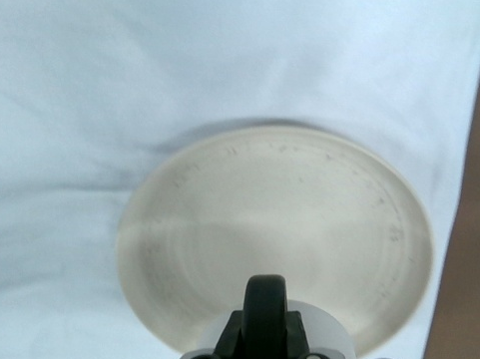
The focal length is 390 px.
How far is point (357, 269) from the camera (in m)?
0.306
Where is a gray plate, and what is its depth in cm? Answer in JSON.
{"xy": [299, 219], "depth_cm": 28.7}
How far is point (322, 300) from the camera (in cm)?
32.2
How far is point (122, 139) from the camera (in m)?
0.261
